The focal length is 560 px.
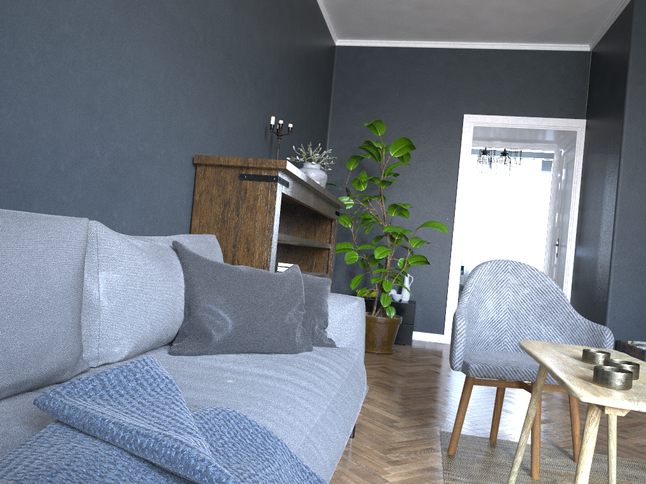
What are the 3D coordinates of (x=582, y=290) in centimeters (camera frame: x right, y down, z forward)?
(229, 35, 493)

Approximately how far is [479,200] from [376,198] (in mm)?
5694

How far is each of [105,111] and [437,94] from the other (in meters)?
4.30

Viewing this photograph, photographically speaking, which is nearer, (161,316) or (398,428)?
(161,316)

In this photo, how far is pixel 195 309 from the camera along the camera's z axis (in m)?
1.66

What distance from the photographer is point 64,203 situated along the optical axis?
1760 mm

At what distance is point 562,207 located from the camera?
6075mm

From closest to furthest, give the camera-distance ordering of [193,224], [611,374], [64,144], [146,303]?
[611,374]
[146,303]
[64,144]
[193,224]

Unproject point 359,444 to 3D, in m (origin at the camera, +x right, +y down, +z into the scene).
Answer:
(0.15, 0.79, 2.28)

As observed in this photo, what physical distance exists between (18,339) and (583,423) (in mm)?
2804

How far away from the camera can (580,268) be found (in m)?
5.08

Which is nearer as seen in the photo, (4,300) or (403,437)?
(4,300)

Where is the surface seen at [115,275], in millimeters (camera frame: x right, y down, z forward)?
(-548, 66, 1478)

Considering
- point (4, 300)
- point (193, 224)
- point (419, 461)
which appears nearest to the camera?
point (4, 300)

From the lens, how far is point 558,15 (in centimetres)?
481

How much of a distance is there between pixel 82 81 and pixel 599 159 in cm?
433

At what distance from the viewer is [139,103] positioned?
2.14 metres

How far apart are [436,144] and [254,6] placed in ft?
9.19

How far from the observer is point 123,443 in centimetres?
77

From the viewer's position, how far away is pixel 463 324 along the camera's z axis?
216 centimetres

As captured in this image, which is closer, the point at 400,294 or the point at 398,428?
the point at 398,428

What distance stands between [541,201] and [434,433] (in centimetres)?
857

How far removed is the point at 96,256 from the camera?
4.77 ft
